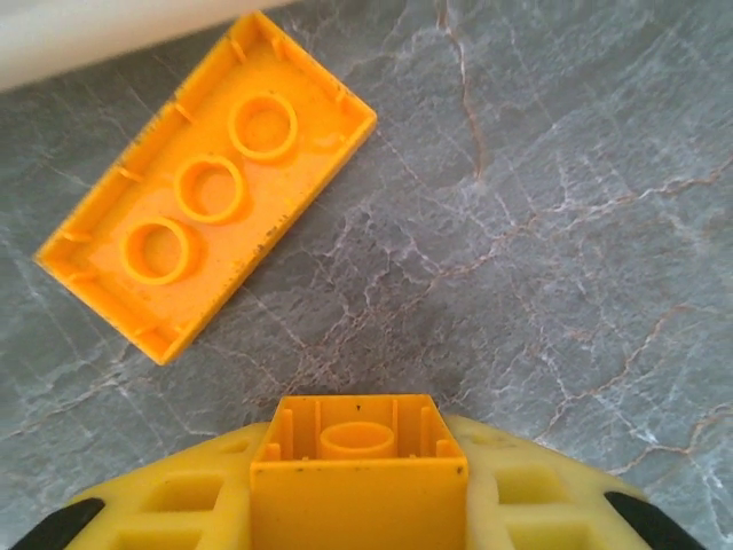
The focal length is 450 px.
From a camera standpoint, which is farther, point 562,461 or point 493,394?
point 493,394

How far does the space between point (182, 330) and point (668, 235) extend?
10.9 centimetres

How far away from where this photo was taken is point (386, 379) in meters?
0.10

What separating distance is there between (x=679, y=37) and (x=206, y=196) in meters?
0.11

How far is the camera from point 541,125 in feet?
0.33

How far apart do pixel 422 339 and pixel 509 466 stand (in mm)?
36

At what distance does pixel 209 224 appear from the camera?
8.7 cm

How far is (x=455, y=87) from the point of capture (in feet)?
0.33

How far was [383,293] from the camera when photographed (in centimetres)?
10.0

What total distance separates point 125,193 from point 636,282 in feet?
0.37

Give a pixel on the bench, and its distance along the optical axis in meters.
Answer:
(550, 229), 0.101 meters

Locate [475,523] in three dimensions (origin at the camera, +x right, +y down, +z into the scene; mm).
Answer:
(16, 33, 60)

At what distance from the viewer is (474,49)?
0.326 ft

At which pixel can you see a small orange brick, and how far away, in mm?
(359, 493), 65 mm

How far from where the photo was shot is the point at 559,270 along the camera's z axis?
4.01 inches

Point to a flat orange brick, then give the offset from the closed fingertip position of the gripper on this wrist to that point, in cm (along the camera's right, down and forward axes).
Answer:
[206,183], offset (-3.2, -5.3, -0.5)

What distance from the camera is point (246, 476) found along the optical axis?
68 mm

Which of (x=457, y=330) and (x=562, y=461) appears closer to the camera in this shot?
(x=562, y=461)

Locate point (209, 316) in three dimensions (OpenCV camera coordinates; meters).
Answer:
(-0.030, 0.008, 0.090)
